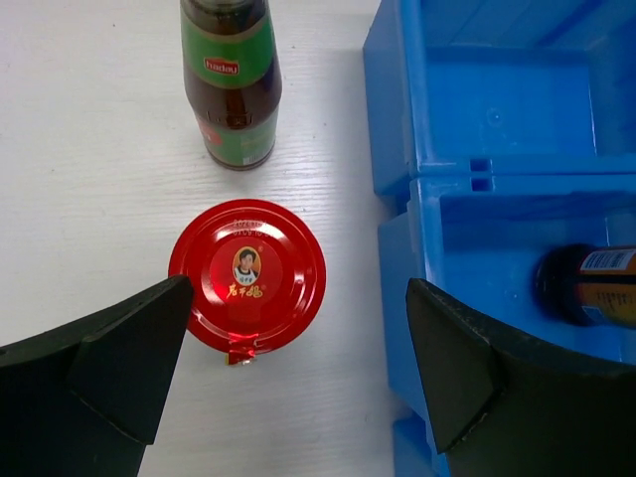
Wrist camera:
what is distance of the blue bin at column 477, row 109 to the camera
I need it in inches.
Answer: approximately 13.1 inches
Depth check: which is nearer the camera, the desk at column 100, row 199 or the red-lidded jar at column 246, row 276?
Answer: the red-lidded jar
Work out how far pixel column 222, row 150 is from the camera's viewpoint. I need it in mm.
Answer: approximately 255 millimetres
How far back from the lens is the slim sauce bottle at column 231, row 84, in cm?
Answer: approximately 17.4 centimetres
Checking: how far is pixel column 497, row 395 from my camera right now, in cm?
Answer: approximately 7.6 centimetres
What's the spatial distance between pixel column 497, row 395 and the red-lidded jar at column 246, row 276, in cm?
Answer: approximately 10.7 centimetres
